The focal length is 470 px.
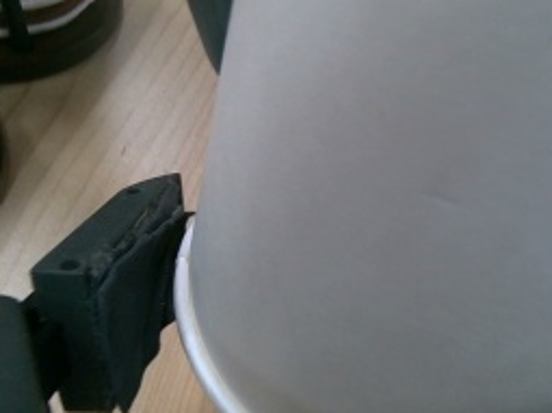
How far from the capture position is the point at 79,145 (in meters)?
0.20

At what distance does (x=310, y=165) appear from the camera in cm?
5.4

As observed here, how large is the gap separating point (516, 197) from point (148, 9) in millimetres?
233

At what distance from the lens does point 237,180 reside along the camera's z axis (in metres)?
0.06

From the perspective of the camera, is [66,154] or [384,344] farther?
[66,154]

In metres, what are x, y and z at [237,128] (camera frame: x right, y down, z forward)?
(-0.005, -0.010, 0.062)

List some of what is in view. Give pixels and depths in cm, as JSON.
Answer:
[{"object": "cup", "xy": [470, 184], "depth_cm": 4.8}]

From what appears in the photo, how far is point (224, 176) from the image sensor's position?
6.6 centimetres

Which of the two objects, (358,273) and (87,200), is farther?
(87,200)

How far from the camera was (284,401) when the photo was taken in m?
0.07

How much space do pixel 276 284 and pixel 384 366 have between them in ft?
0.06

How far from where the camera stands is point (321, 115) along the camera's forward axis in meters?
0.05

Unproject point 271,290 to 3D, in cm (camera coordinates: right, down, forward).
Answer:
(0.0, 1.2, 6.5)

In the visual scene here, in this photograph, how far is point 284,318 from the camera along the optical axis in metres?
0.07

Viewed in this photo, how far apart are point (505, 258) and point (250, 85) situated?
3.6cm

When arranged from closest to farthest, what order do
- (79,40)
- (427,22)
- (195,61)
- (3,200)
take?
1. (427,22)
2. (3,200)
3. (79,40)
4. (195,61)

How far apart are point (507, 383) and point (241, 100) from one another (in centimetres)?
5.0

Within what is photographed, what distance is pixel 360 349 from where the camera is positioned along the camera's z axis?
0.201 ft
